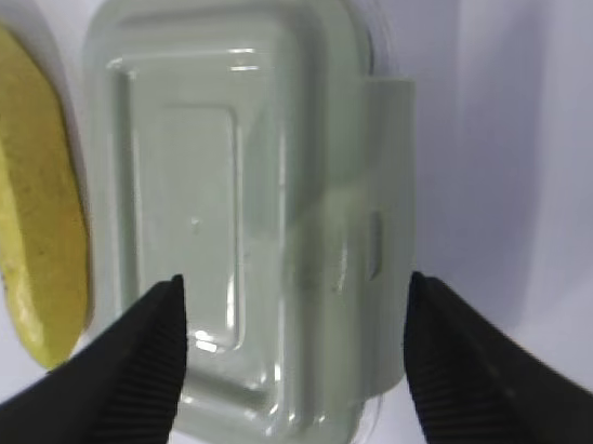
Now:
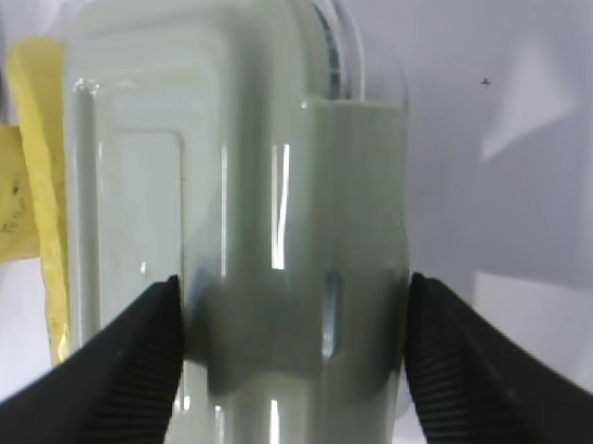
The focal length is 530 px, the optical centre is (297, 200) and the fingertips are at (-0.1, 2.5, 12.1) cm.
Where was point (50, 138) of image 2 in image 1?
out of view
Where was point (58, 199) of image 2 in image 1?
[8, 153]
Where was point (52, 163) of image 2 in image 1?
out of view
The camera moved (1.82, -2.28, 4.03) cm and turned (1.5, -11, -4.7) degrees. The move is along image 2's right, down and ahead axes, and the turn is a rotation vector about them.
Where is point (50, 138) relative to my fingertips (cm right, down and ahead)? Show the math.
Same point in image 1: out of view, so can't triangulate
Estimated depth ≈ 22.1 cm
Right of the camera = (x − centre x) × depth ÷ focal length = (50 − 297) × 22.1 ÷ 530 = -10.3 cm
Down from the camera = (y − centre y) × depth ÷ focal length = (138 − 200) × 22.1 ÷ 530 = -2.6 cm
Offset = (right, down, depth) − fingertips = (-10.3, -2.6, 22.1) − (-0.1, 2.5, 12.1) = (-10.2, -5.1, 10.0) cm
Between the fingers? no
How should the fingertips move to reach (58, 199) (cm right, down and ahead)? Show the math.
Same point in image 1: (8, 153)
Lens distortion: small
Corrected for the turn = (8, 153) rotated by (-1.5, 11, 4.7) degrees = (133, 152)
Disparity in x = 133 − 58 = 75 px
Pixels from centre = 133 − 297 = -164 px
Depth = (focal length × move right − pixels from centre × move ahead) ÷ disparity = (530 × 1.82 − (-164) × 4.03) ÷ 75 = (964.6 − (-660.92)) ÷ 75 = 1625.52 ÷ 75 = 21.7 cm
Right of the camera = (x − centre x) × depth ÷ focal length = (58 − 297) × 21.7 ÷ 530 = -9.8 cm
Down from the camera = (y − centre y) × depth ÷ focal length = (199 − 200) × 21.7 ÷ 530 = 0.0 cm
Offset = (right, down, depth) − fingertips = (-9.8, 0.0, 21.7) − (-0.1, 2.5, 12.1) = (-9.7, -2.5, 9.6) cm
Between the fingers? no
